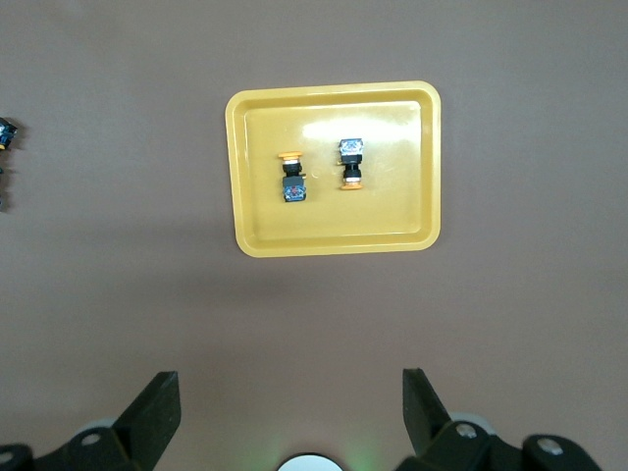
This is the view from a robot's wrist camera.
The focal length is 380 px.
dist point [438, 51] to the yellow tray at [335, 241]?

341 millimetres

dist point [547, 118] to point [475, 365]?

436 millimetres

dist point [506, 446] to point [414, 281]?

563 millimetres

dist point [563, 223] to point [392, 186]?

295 millimetres

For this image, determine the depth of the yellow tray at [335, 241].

639 millimetres

